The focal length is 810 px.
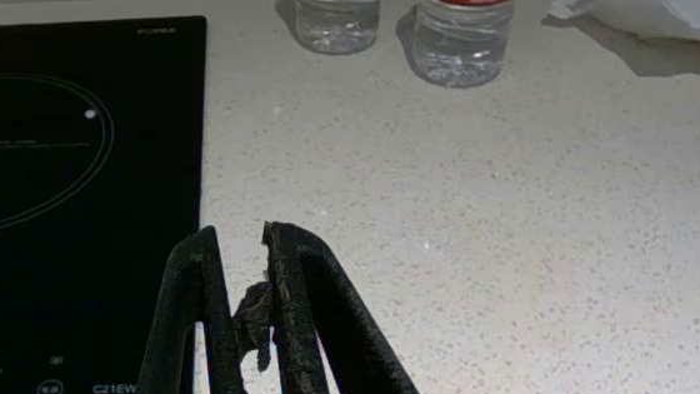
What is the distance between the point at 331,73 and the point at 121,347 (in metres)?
0.29

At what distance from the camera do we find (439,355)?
40.2 centimetres

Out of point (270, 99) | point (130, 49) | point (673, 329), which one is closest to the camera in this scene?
point (673, 329)

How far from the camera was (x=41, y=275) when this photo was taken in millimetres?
419

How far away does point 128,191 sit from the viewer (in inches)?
18.89

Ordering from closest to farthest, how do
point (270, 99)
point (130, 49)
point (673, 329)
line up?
1. point (673, 329)
2. point (270, 99)
3. point (130, 49)

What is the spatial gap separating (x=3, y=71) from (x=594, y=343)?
44.7 cm

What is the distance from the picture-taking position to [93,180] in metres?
0.49

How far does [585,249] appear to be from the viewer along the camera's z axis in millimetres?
472

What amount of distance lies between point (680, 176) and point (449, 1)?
7.06 inches

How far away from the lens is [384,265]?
449mm

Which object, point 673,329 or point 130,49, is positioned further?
point 130,49

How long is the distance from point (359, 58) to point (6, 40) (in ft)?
0.92

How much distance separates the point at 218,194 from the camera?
0.49 m

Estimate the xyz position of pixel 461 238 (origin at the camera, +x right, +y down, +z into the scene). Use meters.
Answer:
(0.060, 0.024, 0.473)

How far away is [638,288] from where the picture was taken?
17.72 inches

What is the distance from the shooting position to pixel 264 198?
19.19 inches

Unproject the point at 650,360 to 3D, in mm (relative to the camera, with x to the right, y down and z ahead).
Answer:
(140, 79, 411)

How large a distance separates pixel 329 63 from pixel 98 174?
0.681ft

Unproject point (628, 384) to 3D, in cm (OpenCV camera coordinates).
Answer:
(12.7, 8.8, 39.9)

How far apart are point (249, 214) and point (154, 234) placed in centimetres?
5.8
